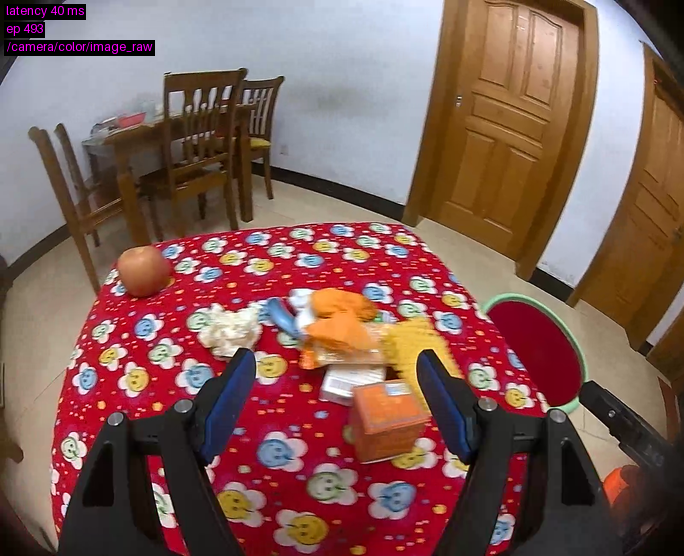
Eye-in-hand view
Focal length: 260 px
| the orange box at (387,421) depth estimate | 15 cm |
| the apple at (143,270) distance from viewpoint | 26 cm |
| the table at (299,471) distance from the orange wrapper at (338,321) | 13 cm |
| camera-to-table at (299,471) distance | 16 cm |
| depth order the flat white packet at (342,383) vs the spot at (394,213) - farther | The spot at (394,213) |
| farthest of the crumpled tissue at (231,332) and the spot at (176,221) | The spot at (176,221) |
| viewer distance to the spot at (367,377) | 22 cm |
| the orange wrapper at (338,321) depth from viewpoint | 21 cm |
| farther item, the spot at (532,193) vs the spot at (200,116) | The spot at (532,193) |
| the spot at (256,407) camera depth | 20 cm |
